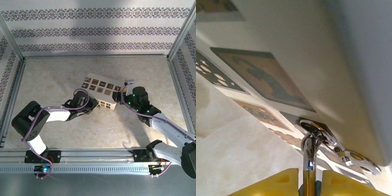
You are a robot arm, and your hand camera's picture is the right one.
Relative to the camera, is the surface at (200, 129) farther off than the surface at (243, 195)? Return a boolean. True
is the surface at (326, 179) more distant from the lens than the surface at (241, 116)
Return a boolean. False
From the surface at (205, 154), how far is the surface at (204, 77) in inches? They're about 1.5 in apart.
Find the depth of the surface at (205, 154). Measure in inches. The depth is 4.3 in.
